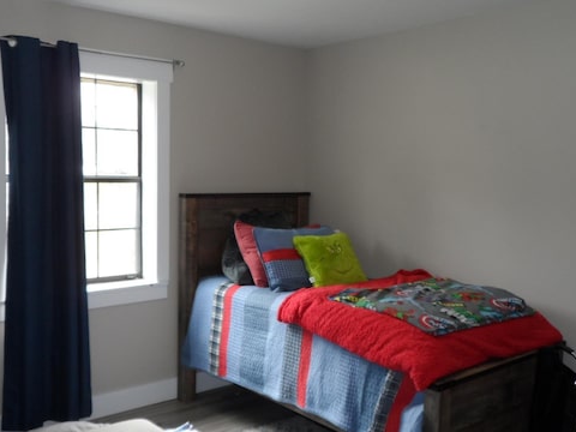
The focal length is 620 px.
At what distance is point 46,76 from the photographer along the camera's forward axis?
3268 mm

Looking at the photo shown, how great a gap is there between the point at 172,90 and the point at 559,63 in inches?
87.4

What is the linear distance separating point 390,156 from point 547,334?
1.55 meters

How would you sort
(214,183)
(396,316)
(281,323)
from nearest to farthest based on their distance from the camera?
(396,316) → (281,323) → (214,183)

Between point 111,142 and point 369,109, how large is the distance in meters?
1.68

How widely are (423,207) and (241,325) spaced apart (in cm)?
133

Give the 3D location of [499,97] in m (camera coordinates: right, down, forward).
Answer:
(1.16, -0.65, 3.37)

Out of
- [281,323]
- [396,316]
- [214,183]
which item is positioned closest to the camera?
[396,316]

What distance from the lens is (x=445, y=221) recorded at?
3676 mm

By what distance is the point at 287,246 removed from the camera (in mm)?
3645

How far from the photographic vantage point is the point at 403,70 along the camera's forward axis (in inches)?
153

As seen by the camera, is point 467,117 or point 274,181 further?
point 274,181

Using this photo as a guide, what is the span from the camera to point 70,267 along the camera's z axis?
3336 mm

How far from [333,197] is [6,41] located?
2.28m

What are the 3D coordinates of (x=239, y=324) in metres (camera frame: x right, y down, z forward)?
(-0.27, 0.61, 3.48)

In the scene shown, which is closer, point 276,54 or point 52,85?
point 52,85

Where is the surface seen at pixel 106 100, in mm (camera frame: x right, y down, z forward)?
(-1093, -697, 3739)

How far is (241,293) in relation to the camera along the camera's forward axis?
3528 mm

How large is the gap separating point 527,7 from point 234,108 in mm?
1913

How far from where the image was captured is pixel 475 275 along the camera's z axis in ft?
11.6

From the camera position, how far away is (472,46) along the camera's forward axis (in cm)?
349

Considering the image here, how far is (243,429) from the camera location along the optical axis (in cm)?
353

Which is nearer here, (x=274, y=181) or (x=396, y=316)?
(x=396, y=316)
